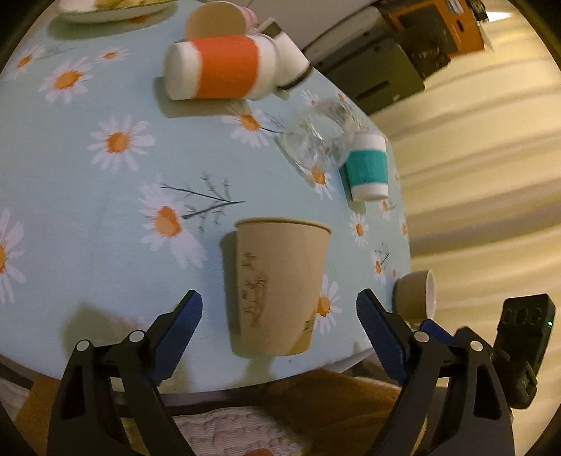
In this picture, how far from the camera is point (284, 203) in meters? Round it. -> 0.22 m
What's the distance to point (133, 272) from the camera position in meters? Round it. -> 0.12 m
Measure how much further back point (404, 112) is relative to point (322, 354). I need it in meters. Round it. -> 0.73 m
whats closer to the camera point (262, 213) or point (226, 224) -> point (226, 224)
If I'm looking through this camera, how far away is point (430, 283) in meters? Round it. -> 0.35 m
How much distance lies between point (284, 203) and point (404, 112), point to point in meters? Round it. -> 1.21 m
